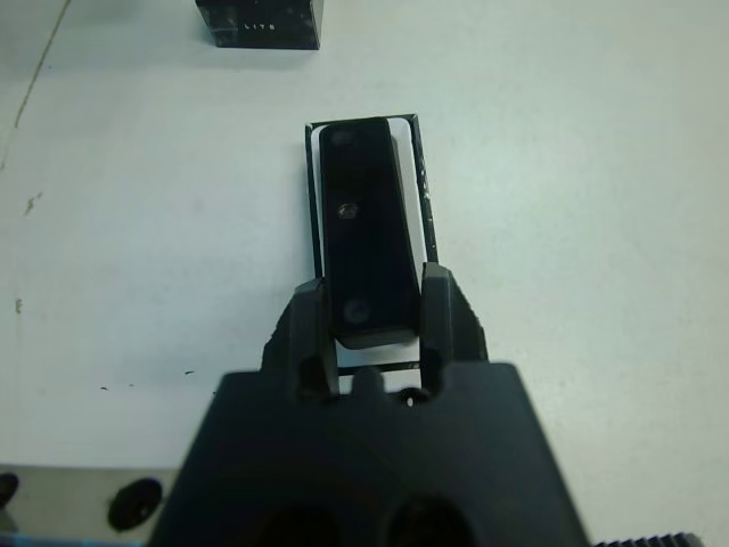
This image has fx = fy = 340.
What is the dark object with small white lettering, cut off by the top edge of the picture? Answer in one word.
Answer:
Box
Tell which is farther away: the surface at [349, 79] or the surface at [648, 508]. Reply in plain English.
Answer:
The surface at [349, 79] is the farther one.
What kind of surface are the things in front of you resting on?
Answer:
A white, slightly marked flat surface
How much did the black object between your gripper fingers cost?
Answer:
Can't tell from the photo
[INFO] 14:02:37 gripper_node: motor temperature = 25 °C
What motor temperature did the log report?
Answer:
25 °C
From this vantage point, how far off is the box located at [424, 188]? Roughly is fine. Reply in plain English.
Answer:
The depth is 14 cm.
